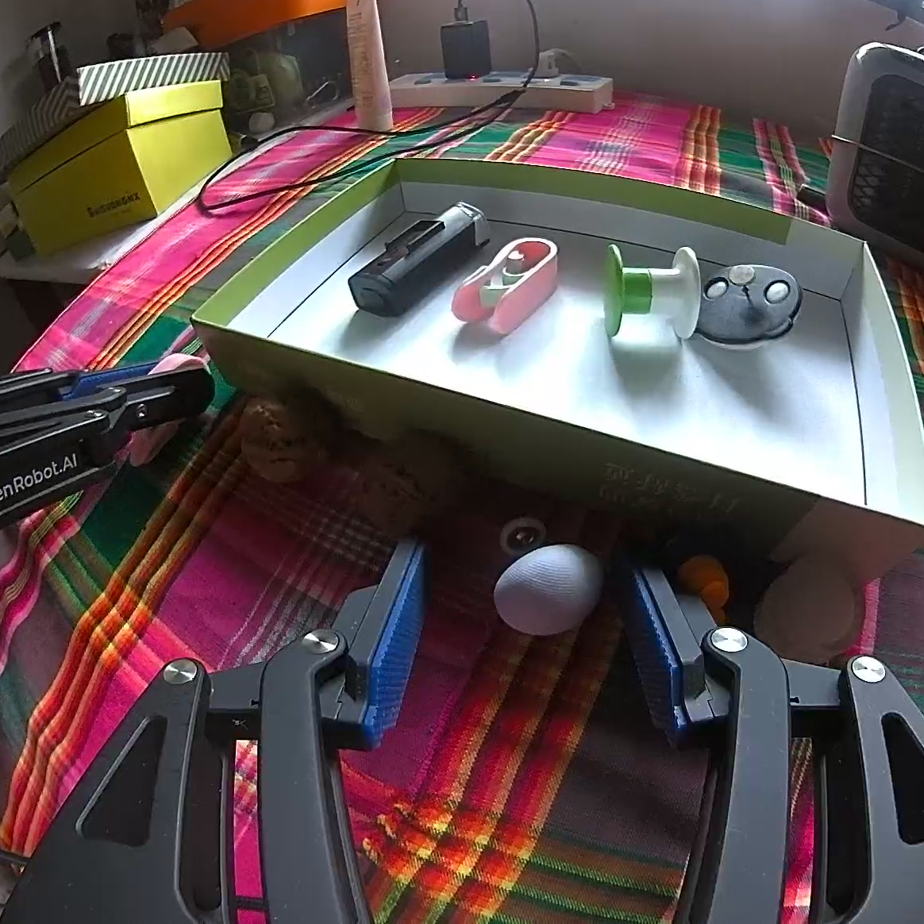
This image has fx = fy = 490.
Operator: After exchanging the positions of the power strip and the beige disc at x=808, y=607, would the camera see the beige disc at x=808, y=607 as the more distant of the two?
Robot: yes
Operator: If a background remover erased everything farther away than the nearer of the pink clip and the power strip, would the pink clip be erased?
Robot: no
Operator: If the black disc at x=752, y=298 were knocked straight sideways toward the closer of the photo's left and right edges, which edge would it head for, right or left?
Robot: right
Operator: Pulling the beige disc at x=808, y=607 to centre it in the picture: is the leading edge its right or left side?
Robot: left
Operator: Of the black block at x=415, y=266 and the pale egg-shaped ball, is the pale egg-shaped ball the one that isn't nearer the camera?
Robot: no
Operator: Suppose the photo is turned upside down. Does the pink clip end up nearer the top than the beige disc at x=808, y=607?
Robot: no
